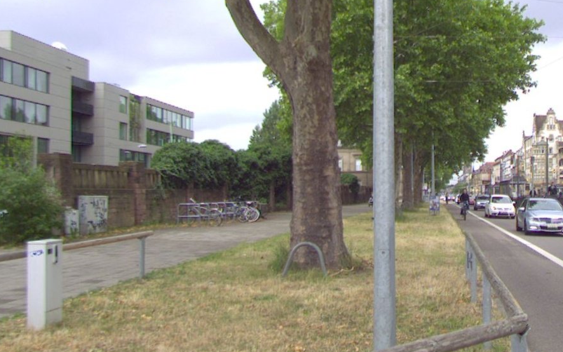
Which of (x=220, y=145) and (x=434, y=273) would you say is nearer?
(x=434, y=273)

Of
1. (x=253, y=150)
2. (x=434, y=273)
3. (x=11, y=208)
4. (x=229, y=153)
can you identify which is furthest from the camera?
(x=253, y=150)

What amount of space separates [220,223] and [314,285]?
17667mm

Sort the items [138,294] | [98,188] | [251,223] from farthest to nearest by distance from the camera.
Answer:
1. [251,223]
2. [98,188]
3. [138,294]

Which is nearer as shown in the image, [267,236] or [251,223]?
[267,236]

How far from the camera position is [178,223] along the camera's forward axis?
2641cm

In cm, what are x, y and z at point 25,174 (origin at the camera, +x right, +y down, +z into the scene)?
(-671, -3, 1817)

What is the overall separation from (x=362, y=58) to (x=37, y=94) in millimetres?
57785

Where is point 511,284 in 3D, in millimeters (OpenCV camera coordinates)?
(3775, 1723, 9911)

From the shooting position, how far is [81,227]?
20248mm

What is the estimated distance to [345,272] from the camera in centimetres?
1048

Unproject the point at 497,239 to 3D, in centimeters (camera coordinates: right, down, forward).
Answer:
(698, 199, 1954)

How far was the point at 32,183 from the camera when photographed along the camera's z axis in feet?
58.2

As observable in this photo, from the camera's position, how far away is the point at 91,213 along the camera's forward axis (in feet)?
66.9

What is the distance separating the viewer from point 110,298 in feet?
29.2

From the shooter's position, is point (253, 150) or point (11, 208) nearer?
point (11, 208)

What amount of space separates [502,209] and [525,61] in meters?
14.3

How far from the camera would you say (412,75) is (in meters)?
28.8

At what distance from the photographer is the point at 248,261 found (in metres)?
12.6

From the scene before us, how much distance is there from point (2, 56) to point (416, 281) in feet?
231

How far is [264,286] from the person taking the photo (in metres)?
9.41

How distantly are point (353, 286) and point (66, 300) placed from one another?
390cm

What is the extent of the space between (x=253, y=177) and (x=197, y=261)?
28.8 m
